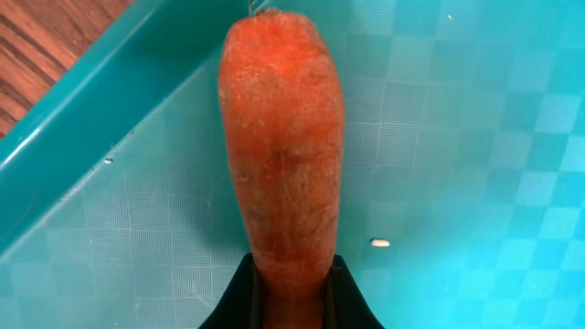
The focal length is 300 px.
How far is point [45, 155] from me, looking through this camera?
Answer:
7.7 cm
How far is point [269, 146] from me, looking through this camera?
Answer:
6.8 cm
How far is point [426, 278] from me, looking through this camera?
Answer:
10.7 cm
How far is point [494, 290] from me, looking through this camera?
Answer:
11.0 cm
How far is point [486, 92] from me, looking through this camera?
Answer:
8.9 cm
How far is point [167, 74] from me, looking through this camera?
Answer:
7.9 cm
